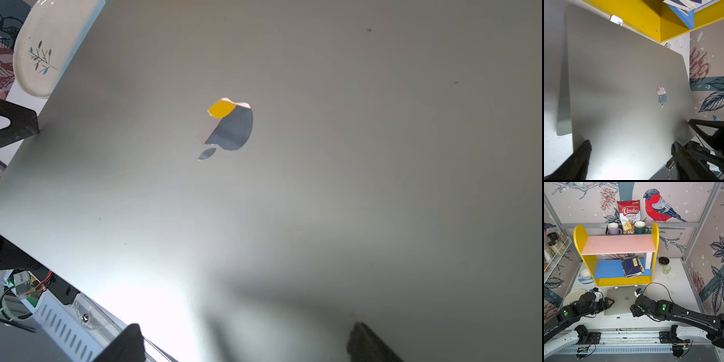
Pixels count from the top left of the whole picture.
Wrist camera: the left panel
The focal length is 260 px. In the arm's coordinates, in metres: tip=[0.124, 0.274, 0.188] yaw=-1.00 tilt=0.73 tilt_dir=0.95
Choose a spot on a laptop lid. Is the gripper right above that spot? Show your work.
Laptop lid: at (335, 200)
Where the gripper would land: (260, 324)
Offset right in the image ~ 0.033 m
Offset up in the image ~ 0.050 m
Image right, in the arm's axes = (cos(yaw), sin(yaw)) = (cos(-1.00), sin(-1.00)) = (0.540, -0.841)
Image up, in the arm's axes = (-sin(yaw), cos(yaw)) = (0.841, 0.540)
Move = offset right * image right + offset up * image up = 0.033 * (0.540, -0.841) + 0.050 * (0.841, 0.540) = (0.060, -0.001) m
Goal = tip + move = (0.124, 0.274) + (0.060, -0.001) = (0.184, 0.273) m
Length of the move = sqrt(0.060**2 + (-0.001)**2) = 0.060 m
Lined up (within 0.02 m)? 0.060 >= 0.02, so no
